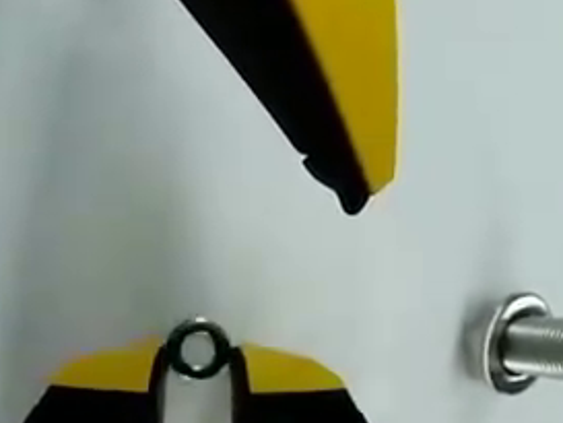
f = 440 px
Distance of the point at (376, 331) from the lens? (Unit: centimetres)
From the lens, the point at (376, 331) is about 13.9 centimetres away.
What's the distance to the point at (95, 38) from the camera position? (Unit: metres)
The point at (95, 38) appears at a camera distance of 0.135 metres.
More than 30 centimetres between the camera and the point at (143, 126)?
no
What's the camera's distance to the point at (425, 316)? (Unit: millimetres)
The distance between the lens and the point at (425, 316) is 143 millimetres.
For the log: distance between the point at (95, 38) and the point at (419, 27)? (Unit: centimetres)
Taking depth into account, the point at (95, 38) and the point at (419, 27) are 12.8 centimetres apart.
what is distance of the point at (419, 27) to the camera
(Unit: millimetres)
From the viewpoint of this photo, the point at (419, 27) is 164 millimetres away.
